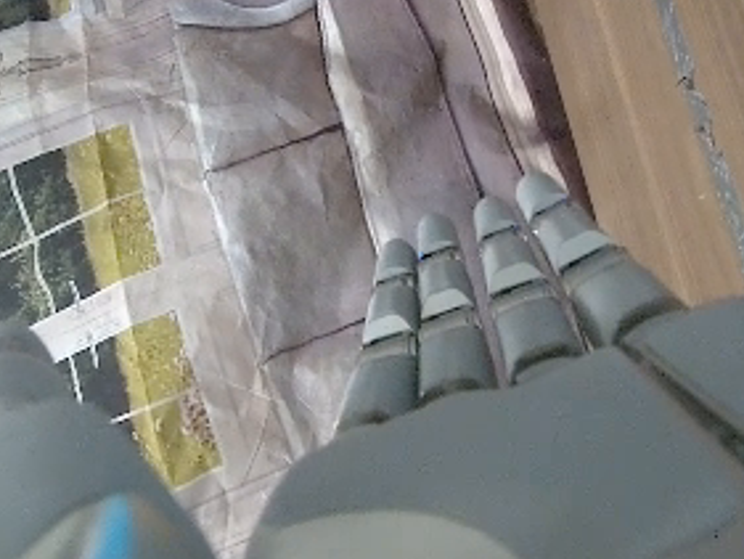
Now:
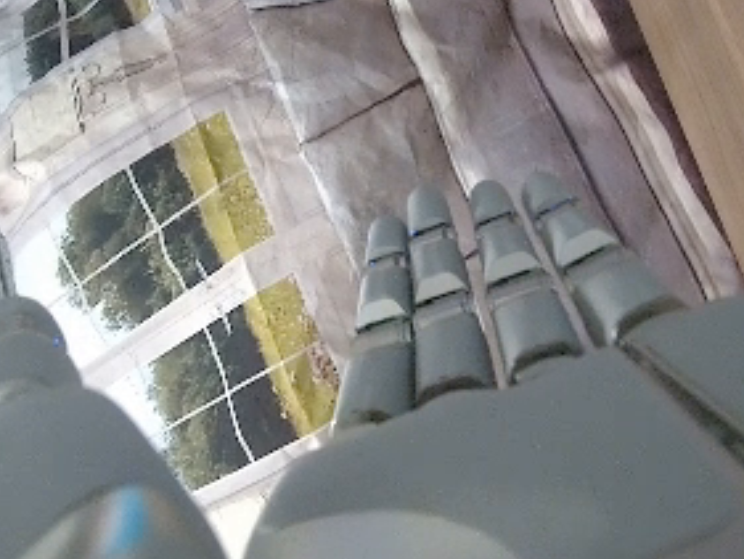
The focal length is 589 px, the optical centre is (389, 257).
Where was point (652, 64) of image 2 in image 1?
[573, 151]
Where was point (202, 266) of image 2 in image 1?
[76, 288]
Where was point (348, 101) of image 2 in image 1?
[263, 135]
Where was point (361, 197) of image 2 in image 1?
[262, 238]
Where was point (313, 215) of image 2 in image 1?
[207, 250]
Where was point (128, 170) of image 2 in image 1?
[10, 171]
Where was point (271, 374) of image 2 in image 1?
[134, 419]
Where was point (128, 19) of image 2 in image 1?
[45, 13]
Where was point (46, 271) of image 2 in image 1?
out of view
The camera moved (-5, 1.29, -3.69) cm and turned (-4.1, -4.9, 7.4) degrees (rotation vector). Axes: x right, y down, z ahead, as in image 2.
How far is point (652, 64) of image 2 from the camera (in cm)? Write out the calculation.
Match in image 1: (573, 151)
Lens distortion: small, but non-square pixels can throw off triangulation
Estimated depth ≈ 58.4 cm
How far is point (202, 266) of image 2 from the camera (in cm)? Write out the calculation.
Match in image 1: (76, 288)
Lens distortion: small
With the camera's turn undone = (76, 288) rotated by (4.1, 4.9, -7.4) degrees = (142, 281)
Shift in x = 142 − 202 = -60 px
Pixels from centre = 142 − 389 = -247 px
Depth = (focal length × move right − pixels from centre × move ahead) / shift = (589 × (-5) − (-247) × (-3.69)) / (-60) = (-2945 − 911.43) / (-60) = -3856.43 / (-60) = 64.3 cm
